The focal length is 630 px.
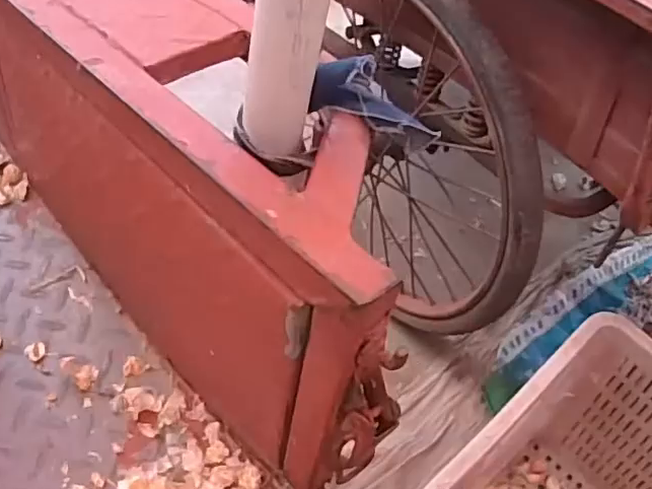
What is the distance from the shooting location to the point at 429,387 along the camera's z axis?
996 mm

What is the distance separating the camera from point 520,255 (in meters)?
0.720

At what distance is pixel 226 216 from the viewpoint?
0.938 ft

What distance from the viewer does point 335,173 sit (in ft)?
0.951

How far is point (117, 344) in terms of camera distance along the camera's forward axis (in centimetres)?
50.2

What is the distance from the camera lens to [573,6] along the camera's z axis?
63.6 cm

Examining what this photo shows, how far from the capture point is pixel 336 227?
267 mm

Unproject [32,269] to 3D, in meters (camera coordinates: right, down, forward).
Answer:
(-0.280, 0.019, 0.549)

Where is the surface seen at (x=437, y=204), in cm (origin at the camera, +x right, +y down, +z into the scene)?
(16.1, -5.8, 89.4)

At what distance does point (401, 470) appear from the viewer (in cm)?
87.3

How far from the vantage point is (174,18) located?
373 millimetres
